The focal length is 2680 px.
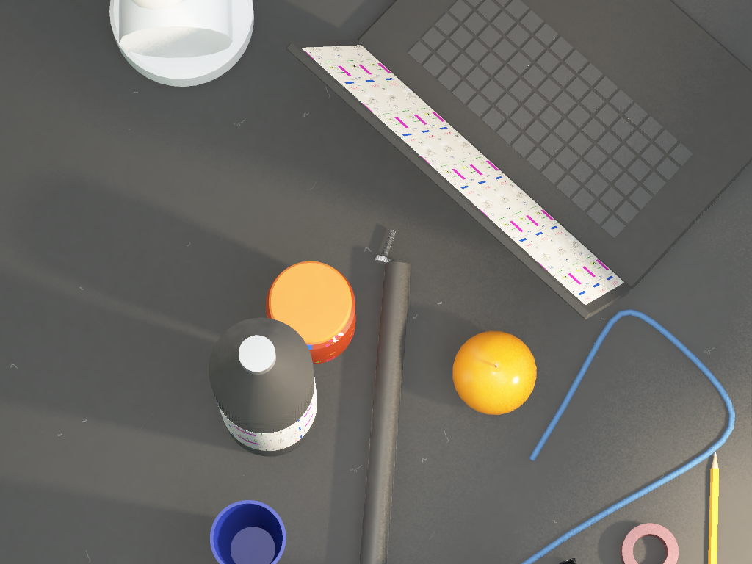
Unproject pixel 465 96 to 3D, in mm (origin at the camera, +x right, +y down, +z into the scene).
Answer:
(84, -175, 2527)

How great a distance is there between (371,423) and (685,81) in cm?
44.0

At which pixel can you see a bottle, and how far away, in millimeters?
(264, 385), 2208 millimeters

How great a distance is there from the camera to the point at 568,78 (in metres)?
2.531

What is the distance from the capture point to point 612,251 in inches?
98.41

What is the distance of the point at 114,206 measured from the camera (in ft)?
8.262

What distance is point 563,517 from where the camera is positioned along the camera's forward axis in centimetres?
246.4

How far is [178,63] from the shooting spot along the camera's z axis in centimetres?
250.9

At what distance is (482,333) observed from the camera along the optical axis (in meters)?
2.445

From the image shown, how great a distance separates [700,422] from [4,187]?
68.7 centimetres

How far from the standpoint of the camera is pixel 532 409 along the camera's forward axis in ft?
8.145

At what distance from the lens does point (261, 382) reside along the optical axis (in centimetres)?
220.4

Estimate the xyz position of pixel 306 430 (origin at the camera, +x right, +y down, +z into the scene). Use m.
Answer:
(-0.063, 0.135, 2.428)

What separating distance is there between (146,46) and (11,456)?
39.7 cm

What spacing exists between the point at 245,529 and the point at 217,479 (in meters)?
0.054
